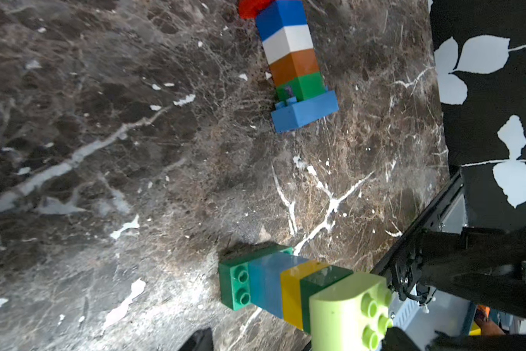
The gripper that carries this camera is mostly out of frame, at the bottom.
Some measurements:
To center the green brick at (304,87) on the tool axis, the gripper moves 0.9 centimetres right and 6.0 centimetres up.
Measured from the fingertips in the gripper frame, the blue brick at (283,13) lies 0.9 centimetres left, 11.4 centimetres up and 19.4 centimetres forward.
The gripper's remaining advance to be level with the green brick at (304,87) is 18.5 centimetres.
